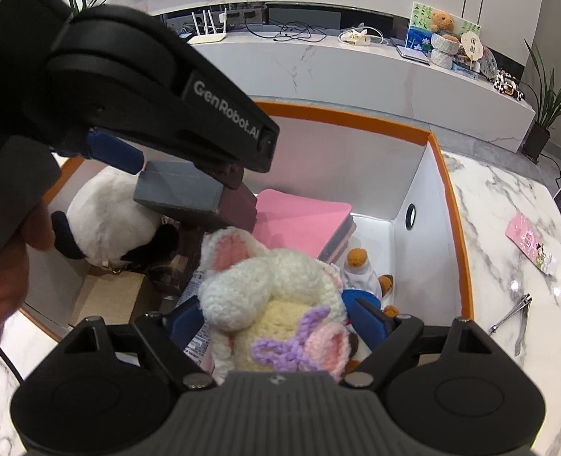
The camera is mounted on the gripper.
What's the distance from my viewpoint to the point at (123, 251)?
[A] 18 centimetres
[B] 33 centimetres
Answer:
A
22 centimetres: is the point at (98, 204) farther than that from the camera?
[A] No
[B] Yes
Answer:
A
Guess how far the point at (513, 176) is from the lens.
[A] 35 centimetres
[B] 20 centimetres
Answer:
A
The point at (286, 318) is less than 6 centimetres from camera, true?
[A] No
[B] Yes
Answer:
A
